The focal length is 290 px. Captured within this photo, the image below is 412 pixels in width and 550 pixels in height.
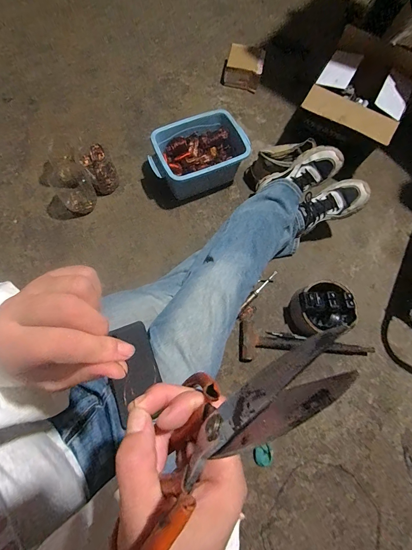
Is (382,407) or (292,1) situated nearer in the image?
(382,407)

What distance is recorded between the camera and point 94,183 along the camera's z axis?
873 millimetres

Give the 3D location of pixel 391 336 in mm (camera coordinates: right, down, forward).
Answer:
(507, 163, 829)

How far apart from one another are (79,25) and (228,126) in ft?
2.985

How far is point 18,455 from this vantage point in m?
0.311

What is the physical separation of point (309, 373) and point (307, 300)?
0.704ft

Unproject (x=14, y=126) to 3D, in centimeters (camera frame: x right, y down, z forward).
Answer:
(-72.0, -56.0, 99.8)

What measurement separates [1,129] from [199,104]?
747 millimetres

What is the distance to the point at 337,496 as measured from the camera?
2.370 feet

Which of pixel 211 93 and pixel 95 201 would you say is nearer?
pixel 95 201

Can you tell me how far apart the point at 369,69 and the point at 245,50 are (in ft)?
1.349

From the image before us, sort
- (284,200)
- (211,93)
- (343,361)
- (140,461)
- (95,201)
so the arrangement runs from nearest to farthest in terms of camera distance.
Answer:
(140,461)
(284,200)
(343,361)
(95,201)
(211,93)

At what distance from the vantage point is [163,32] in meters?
1.108

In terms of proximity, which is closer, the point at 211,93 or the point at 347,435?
the point at 347,435

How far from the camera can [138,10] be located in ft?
3.821

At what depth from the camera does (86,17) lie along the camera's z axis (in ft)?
3.744

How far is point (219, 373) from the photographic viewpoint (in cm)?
79.4

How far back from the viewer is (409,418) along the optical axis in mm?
773

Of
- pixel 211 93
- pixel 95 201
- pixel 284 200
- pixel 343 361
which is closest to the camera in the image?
pixel 284 200

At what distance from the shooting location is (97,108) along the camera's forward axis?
3.272ft

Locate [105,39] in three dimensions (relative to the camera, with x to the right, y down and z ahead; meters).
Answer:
(-0.427, -0.995, 1.114)

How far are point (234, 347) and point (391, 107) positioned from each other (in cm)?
78.1

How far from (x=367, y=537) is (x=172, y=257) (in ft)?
2.627
